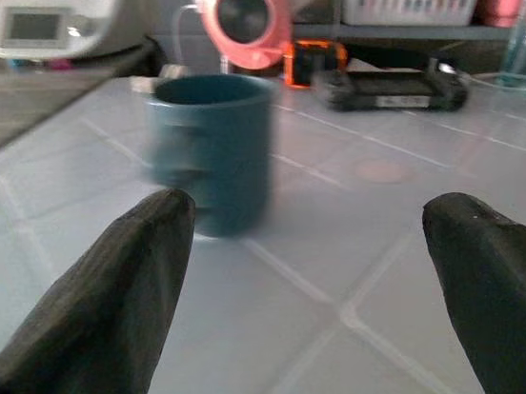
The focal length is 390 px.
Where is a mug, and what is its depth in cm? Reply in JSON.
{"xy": [210, 119], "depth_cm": 20.1}
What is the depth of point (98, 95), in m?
0.562
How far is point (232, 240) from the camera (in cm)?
25.2
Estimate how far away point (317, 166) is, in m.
0.354
